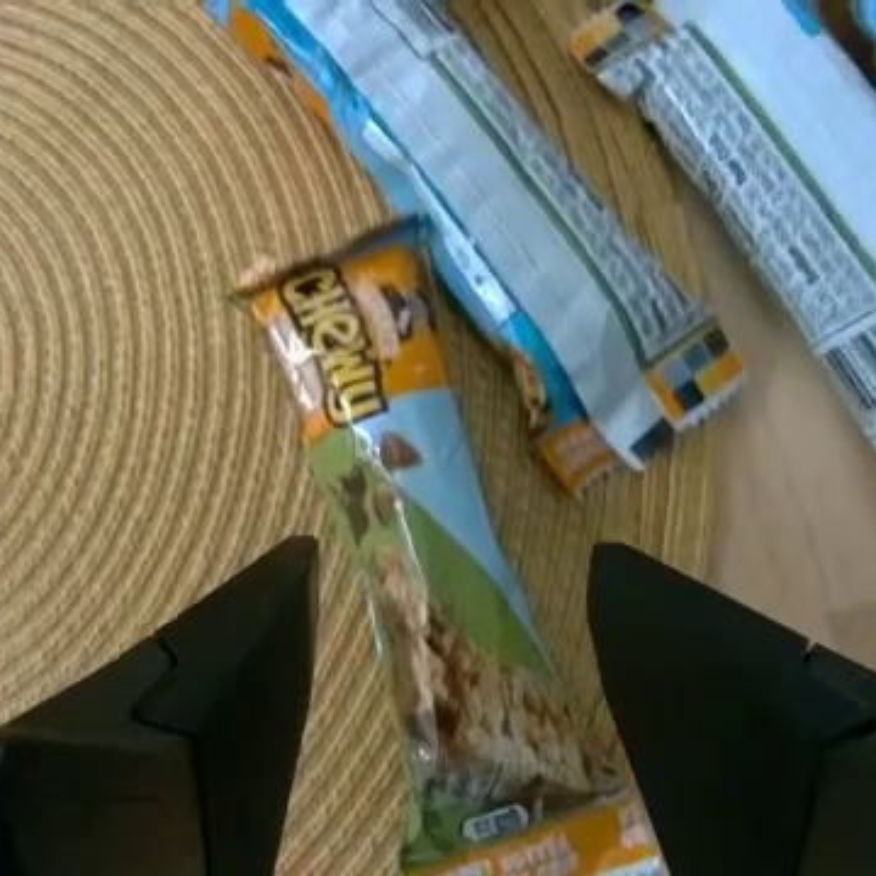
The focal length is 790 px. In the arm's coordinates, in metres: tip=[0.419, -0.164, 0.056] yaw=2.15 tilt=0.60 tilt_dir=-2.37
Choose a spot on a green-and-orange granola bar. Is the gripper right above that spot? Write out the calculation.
Green-and-orange granola bar: pixel (429, 565)
Where the gripper would land: (480, 594)
Error right in the image ≈ -0.008 m
Error up in the image ≈ 0.005 m
Image right, in the arm's axes = (cos(yaw), sin(yaw)) = (cos(2.15), sin(2.15)) = (-0.547, 0.837)
Image up, in the arm's axes = (-sin(yaw), cos(yaw)) = (-0.837, -0.547)
Move = error right × image right + error up × image up = -0.008 × (-0.547, 0.837) + 0.005 × (-0.837, -0.547) = (0.000, -0.009) m
Target = tip + move = (0.419, -0.164) + (0.000, -0.009) = (0.419, -0.173) m
Distance to move = √(0.000² + (-0.009)²) = 0.009 m
Lined up (within 0.02 m)? 0.009 < 0.02, so yes
